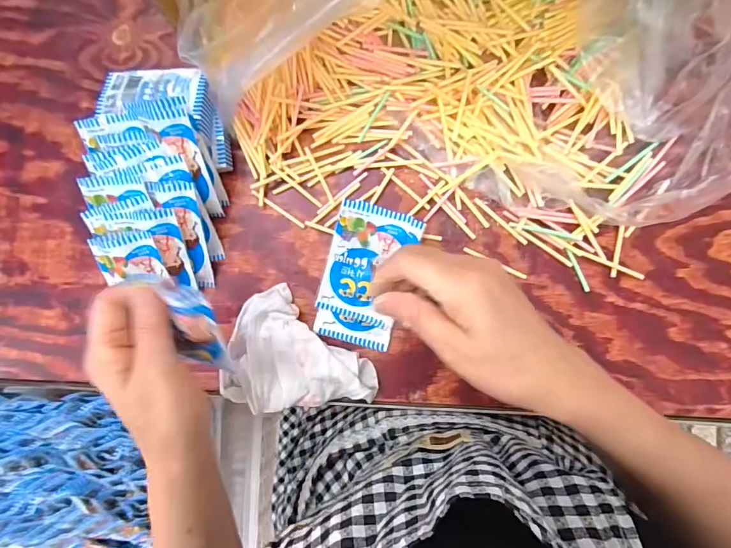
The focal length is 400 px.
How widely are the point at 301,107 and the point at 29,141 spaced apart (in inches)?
11.61

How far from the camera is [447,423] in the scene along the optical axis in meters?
0.351

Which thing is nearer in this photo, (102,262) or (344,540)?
(344,540)

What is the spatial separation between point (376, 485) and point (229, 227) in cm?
27.4

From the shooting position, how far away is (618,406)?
0.235 metres

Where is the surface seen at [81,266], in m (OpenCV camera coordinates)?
(-0.291, -0.008, 0.415)

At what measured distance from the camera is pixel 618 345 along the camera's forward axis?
0.356m

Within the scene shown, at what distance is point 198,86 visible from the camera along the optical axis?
0.369 m

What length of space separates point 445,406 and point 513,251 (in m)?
0.155

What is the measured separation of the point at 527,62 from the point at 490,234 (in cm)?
15.5

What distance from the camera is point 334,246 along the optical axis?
1.237ft

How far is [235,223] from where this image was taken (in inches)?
15.90

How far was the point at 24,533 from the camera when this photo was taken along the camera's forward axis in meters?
0.464

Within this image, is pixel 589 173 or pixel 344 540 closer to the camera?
pixel 344 540

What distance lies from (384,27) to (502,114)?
0.461 ft

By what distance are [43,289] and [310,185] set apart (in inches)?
11.72

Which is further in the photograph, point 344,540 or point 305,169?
point 305,169

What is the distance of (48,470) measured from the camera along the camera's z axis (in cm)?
45.5

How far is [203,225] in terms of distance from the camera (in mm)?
378

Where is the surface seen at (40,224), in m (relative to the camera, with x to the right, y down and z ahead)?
(-0.338, -0.051, 0.420)

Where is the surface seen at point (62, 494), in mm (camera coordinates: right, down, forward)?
(-341, 248, 455)
